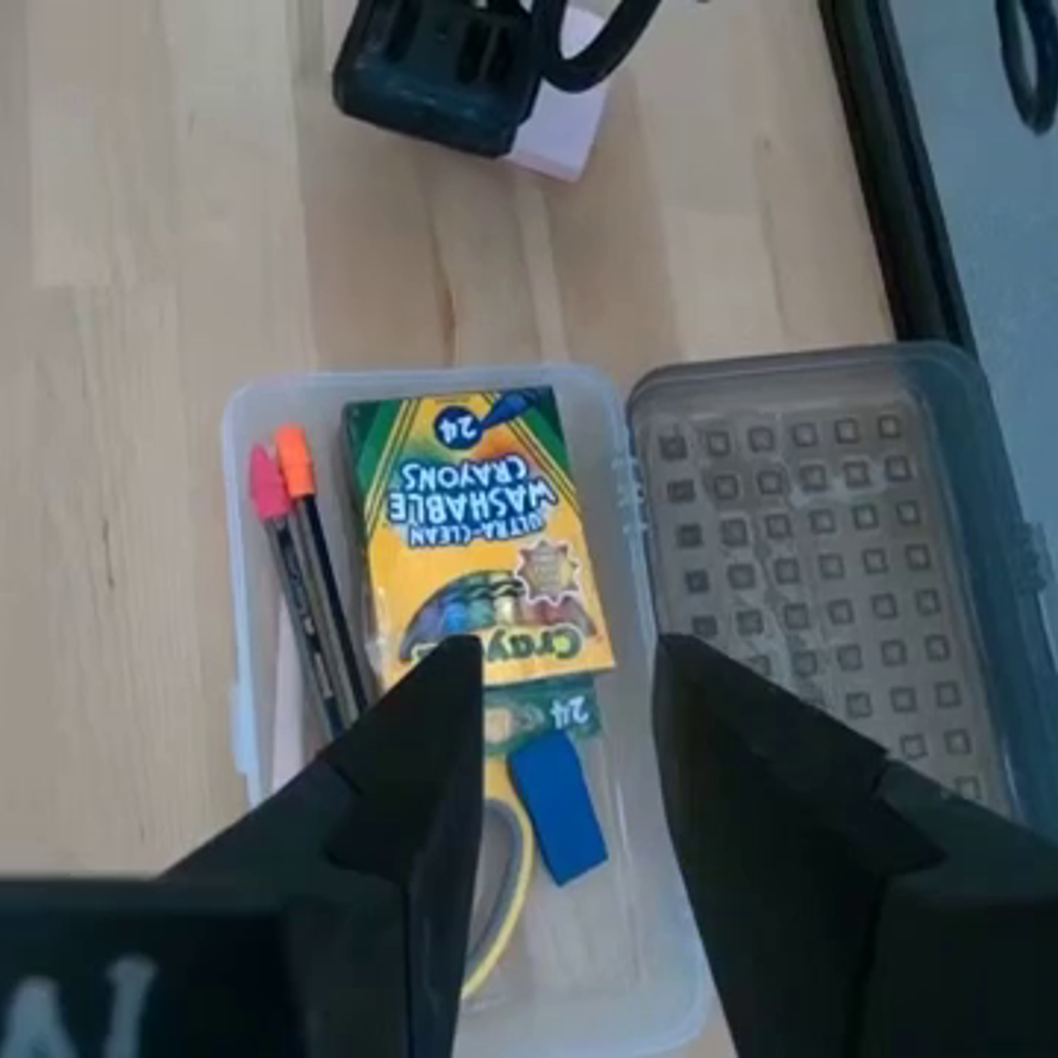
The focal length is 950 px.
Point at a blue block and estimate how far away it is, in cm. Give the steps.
Location: (556, 800)
Opposite edges: (532, 735), (585, 872)
Size in the image = √((585 − 532)² + (872 − 735)²) = 147 px
True size ≈ 5.0 cm
Distance = focal length × true size ÷ size in the image = 950 × 5.0 ÷ 147 = 32.3 cm
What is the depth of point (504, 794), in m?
0.307
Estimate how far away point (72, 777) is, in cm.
29.3
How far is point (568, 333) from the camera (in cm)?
36.8
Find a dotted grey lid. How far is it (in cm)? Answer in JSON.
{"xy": [839, 574], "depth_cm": 35.5}
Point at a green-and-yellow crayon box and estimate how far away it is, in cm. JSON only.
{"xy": [471, 545], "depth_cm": 29.9}
